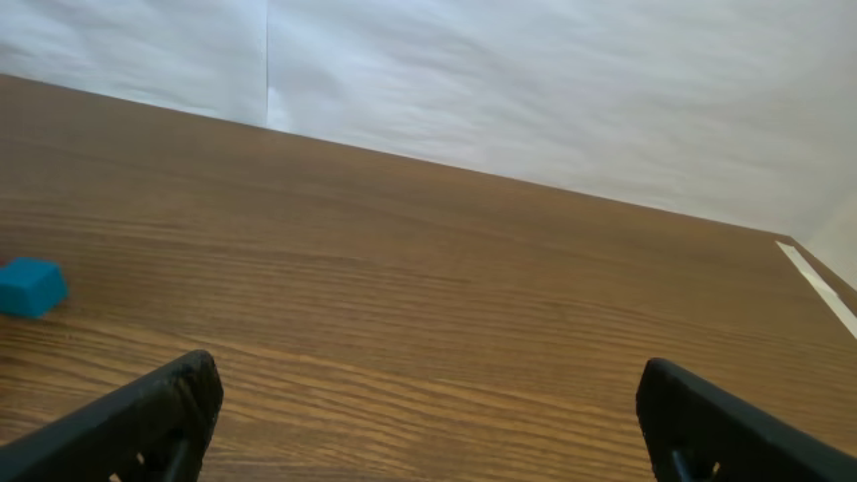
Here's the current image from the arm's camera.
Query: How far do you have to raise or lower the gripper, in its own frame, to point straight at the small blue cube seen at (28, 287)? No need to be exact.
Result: down: 3 inches
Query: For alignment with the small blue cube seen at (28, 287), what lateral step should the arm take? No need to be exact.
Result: left: 10 inches
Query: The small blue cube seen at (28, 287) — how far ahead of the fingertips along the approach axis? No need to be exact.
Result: 6 inches
